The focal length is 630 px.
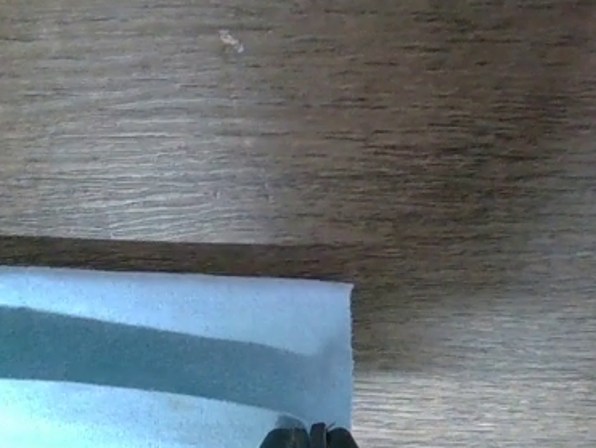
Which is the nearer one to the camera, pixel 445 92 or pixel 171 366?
pixel 445 92

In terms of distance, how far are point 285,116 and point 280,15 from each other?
1.4 centimetres

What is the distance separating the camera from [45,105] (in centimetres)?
9.8

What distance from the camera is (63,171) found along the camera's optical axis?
0.334ft

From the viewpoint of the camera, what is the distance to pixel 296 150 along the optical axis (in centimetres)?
9.6

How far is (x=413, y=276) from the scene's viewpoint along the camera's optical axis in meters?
0.102

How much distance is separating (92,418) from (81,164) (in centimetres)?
4.9

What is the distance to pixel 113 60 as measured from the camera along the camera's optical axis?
0.093 metres

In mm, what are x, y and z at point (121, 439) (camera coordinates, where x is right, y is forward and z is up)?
(-34, 119, -41)

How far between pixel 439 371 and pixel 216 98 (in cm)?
6.0

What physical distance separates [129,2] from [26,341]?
0.063 metres

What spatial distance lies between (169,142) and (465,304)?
54mm

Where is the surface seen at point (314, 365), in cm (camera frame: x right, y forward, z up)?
(0.3, 10.6, -2.4)

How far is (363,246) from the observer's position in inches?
3.97

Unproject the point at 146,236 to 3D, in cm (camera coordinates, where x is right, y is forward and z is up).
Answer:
(-2.5, 10.5, -0.2)

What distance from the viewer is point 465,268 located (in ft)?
0.329

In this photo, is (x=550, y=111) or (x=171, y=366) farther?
(x=171, y=366)

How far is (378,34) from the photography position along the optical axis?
87 millimetres

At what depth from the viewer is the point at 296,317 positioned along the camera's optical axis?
10.4 centimetres

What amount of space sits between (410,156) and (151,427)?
0.069 metres
